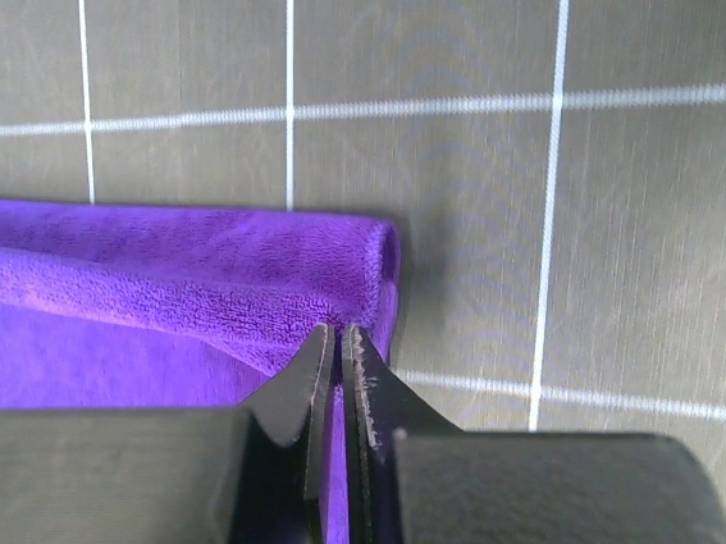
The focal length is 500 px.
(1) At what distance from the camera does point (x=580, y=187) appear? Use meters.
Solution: The depth is 0.183 m.
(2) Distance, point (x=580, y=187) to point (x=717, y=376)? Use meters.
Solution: Just about 0.081 m.
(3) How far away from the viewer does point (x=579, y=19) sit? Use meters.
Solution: 0.177 m from the camera.
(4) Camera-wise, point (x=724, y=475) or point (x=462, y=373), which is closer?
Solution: It looks like point (x=724, y=475) is nearer.
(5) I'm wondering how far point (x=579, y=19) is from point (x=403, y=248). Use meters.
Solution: Straight line: 0.102 m.
